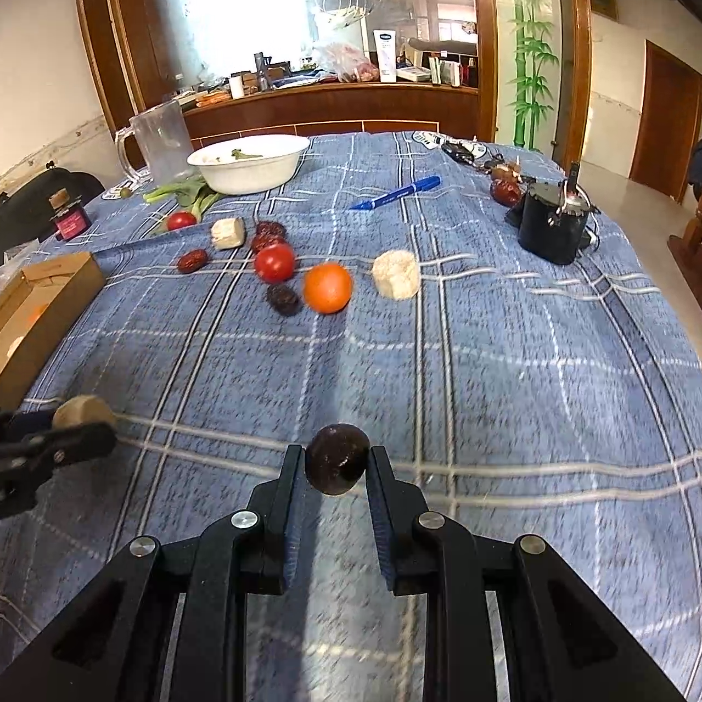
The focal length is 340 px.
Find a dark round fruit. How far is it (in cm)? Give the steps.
Position in the image: (337, 464)
Opposite edges: (327, 495), (344, 423)
Size in the image = √((344 − 327)² + (495 − 423)²) = 74 px
True size ≈ 2.7 cm
Depth = focal length × true size / size in the image = 340 × 2.7 / 74 = 12.4 cm
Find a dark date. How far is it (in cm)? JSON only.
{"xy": [282, 298], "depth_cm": 21.3}
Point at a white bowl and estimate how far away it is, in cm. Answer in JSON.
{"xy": [249, 163], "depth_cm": 30.7}
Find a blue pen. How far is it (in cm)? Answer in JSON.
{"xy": [395, 195], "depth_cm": 31.2}
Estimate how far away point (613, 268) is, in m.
0.20
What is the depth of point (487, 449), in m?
0.14
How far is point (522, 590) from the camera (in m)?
0.05
